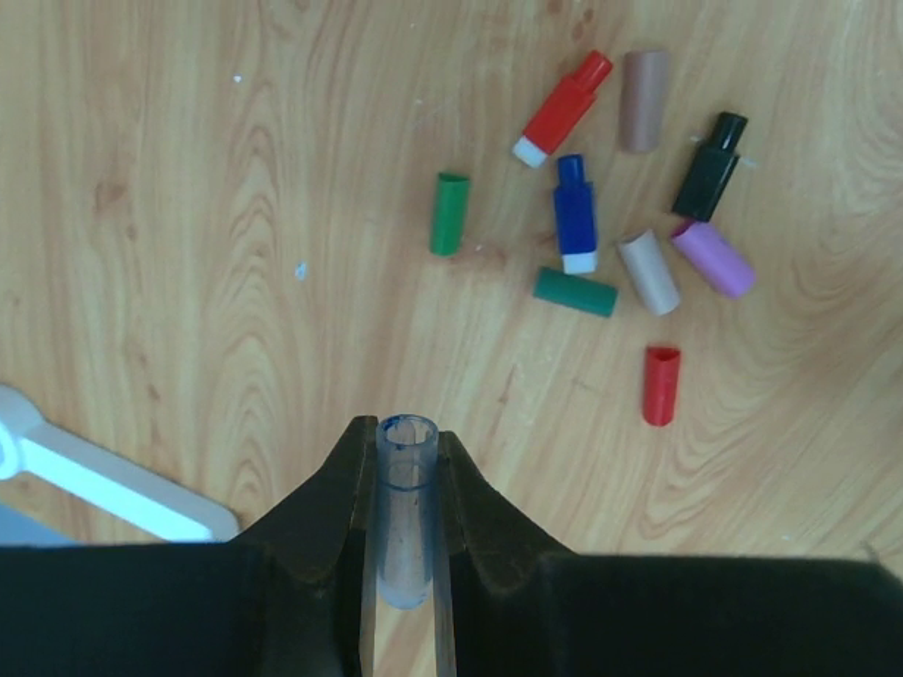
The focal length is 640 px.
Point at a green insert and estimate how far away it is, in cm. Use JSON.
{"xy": [577, 292], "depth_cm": 23.9}
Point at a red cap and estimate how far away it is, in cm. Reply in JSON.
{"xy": [659, 356], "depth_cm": 24.3}
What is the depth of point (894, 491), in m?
0.239
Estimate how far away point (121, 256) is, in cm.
32.2
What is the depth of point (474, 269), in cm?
25.8
